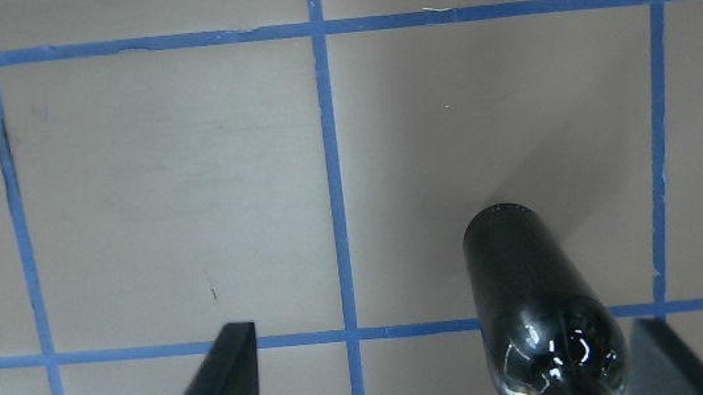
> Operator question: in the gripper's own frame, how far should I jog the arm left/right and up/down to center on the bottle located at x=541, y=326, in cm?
Go 6.2 cm to the right and 6.3 cm down.
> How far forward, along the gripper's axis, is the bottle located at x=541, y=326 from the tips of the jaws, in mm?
Roughly 139 mm.
